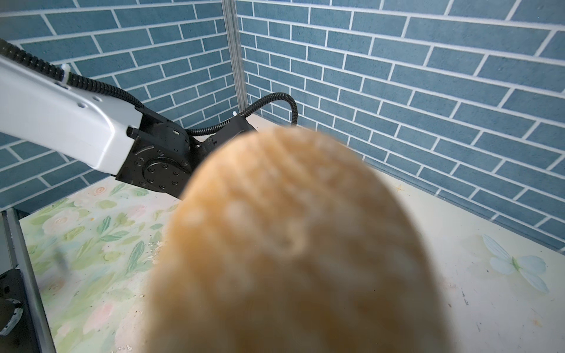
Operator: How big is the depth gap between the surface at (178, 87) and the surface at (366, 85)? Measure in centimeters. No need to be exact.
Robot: 14
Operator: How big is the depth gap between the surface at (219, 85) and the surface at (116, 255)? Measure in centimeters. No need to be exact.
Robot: 38
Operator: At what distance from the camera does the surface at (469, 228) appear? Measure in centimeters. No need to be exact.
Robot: 46
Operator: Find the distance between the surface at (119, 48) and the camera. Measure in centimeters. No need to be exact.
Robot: 52
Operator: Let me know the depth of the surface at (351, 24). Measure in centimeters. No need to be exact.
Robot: 49
